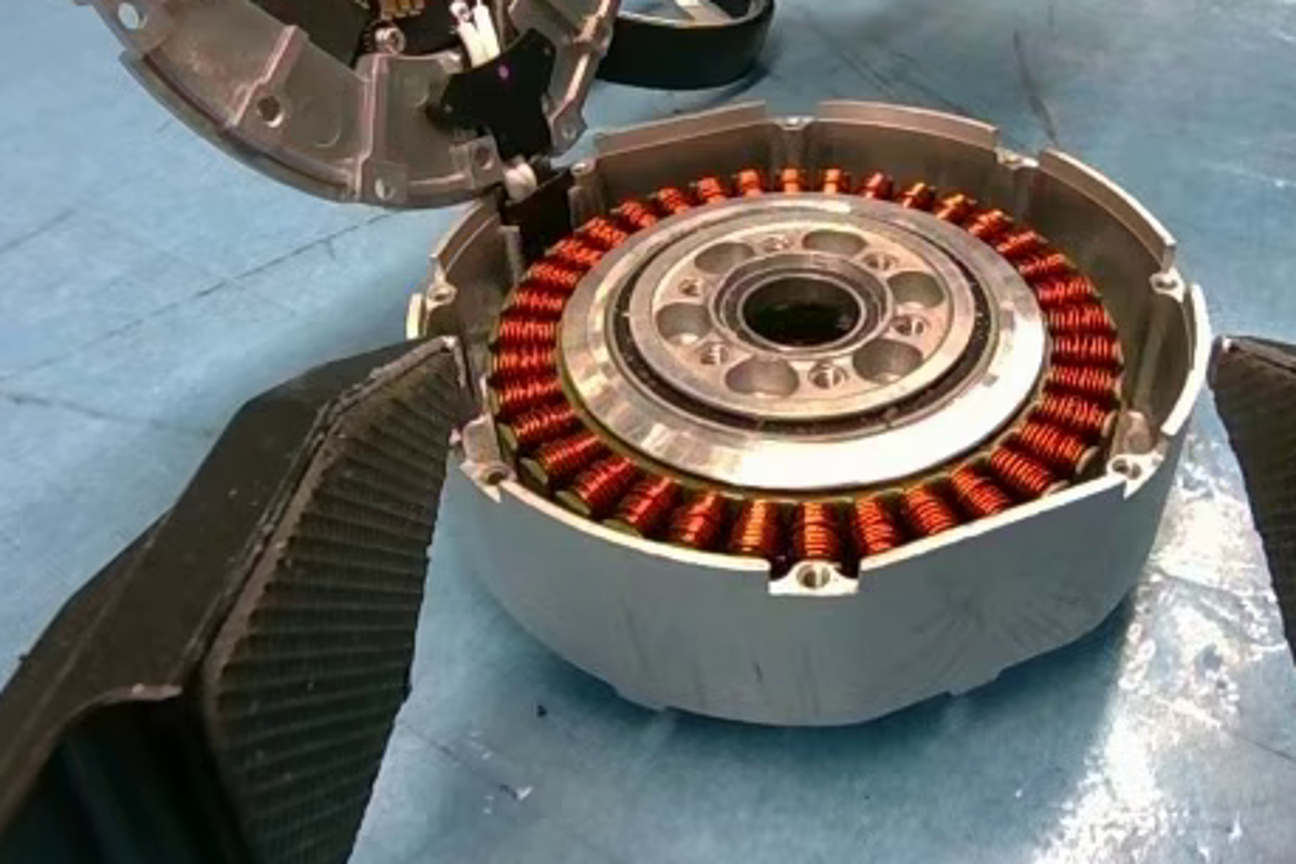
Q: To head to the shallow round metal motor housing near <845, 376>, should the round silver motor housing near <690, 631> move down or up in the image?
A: up
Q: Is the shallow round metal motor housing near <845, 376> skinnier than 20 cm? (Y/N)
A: Y
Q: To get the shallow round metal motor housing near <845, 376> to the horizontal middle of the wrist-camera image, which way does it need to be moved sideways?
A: left
